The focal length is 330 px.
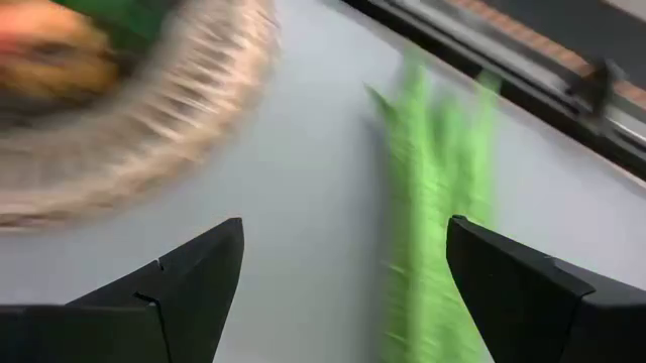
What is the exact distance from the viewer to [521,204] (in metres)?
0.261

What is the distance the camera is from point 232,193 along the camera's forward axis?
257 mm

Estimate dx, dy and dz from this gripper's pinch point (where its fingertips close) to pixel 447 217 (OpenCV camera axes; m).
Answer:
(0.070, 0.006, 0.100)

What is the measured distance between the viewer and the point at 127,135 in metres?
0.267

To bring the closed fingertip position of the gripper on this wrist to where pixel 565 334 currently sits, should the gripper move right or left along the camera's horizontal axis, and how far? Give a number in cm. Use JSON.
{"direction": "right", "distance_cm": 3.6}

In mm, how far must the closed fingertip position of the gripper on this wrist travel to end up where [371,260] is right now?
139

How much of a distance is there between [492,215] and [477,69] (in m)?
0.135

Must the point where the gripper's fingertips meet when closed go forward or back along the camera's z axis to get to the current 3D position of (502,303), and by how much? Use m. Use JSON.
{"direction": "back", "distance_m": 0.031}

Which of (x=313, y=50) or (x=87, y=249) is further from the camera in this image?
(x=313, y=50)

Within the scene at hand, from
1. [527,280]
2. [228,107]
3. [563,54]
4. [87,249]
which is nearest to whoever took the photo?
[527,280]

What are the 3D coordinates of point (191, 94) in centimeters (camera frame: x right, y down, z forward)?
(-11.2, -7.3, 28.4)

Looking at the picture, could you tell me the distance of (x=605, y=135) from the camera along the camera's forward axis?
268 millimetres

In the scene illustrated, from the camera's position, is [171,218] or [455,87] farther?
[455,87]

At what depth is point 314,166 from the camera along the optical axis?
267 millimetres

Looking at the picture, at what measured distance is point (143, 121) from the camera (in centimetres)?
27.1

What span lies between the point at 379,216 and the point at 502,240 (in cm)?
16.8

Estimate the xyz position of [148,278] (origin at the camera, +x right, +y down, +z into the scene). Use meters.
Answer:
(-0.035, 0.020, 0.066)

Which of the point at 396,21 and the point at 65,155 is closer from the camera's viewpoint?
the point at 65,155

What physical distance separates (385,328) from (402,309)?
30mm

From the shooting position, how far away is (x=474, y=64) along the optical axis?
29.7 centimetres

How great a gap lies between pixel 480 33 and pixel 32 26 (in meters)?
0.382

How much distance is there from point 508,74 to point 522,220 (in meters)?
0.131

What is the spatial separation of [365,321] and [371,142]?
0.455 feet

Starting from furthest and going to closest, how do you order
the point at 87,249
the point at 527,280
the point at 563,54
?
the point at 563,54, the point at 87,249, the point at 527,280

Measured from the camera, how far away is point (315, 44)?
0.315 meters

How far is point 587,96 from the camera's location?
0.292 m

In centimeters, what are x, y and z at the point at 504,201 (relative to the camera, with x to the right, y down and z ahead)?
(14.7, 1.8, 26.2)
